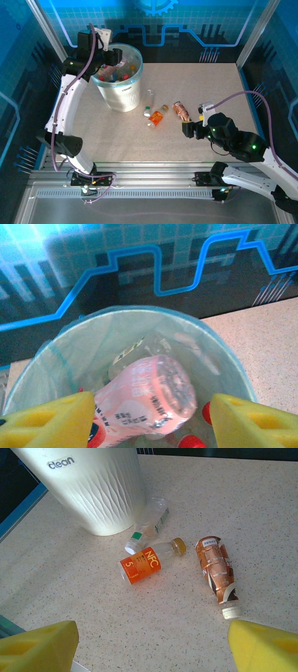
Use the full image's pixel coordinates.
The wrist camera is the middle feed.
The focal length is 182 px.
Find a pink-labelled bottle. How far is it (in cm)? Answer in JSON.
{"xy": [149, 396], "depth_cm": 13.4}
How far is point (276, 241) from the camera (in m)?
0.471
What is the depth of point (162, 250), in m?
0.401
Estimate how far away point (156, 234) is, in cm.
36.8
